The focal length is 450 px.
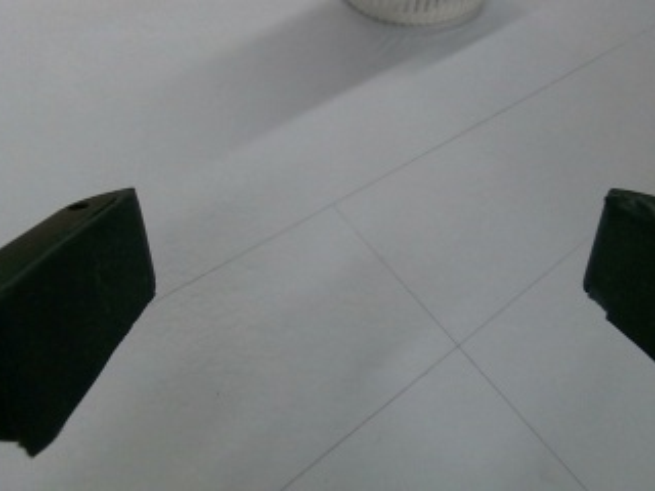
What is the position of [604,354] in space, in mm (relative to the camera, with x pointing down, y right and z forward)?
(50, 125, 197)

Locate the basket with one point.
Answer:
[412, 9]

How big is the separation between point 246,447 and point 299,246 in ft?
0.301

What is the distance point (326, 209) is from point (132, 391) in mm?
121

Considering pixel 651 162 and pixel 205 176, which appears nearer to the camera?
pixel 205 176

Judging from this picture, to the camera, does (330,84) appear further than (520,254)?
Yes

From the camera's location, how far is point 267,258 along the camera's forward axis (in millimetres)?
212

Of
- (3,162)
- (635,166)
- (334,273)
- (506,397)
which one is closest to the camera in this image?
(506,397)

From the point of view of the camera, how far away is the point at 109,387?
0.176 meters

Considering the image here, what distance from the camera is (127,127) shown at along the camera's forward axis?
25.0cm

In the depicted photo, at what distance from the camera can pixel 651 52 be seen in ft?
1.071

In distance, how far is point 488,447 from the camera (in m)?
0.173

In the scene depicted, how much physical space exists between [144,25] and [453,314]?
0.273 meters

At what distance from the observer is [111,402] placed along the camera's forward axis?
17.3 centimetres

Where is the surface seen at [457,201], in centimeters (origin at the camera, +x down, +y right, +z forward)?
(-2.4, 7.0, 23.8)

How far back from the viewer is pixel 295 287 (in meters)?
0.205

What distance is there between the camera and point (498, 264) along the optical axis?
0.717 ft

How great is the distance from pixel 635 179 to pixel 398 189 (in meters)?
0.144
